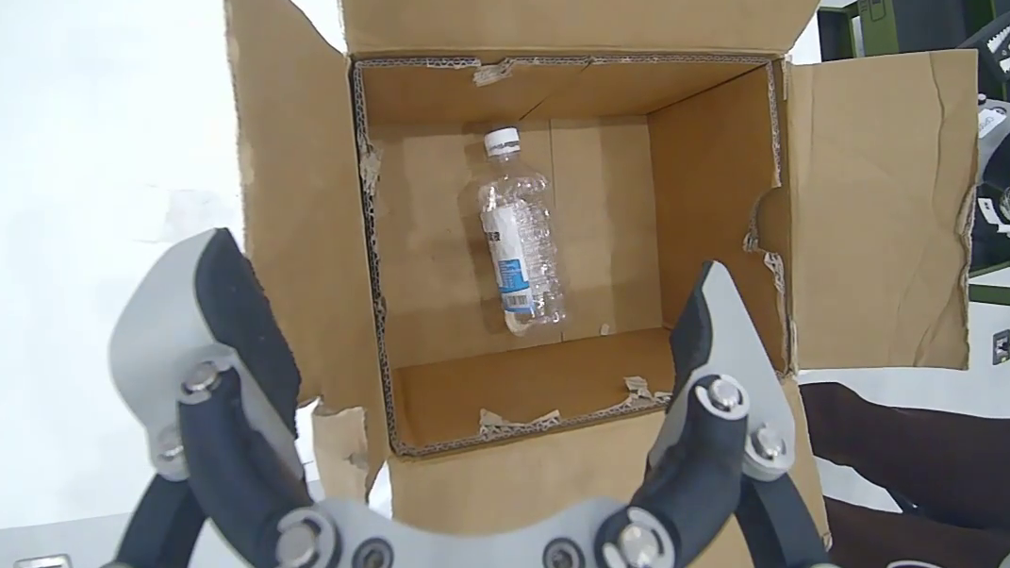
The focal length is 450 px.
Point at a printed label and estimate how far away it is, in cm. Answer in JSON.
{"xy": [501, 223], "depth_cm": 37.6}
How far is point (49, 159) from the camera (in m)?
0.35
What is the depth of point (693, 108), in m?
0.40
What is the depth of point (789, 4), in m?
0.28
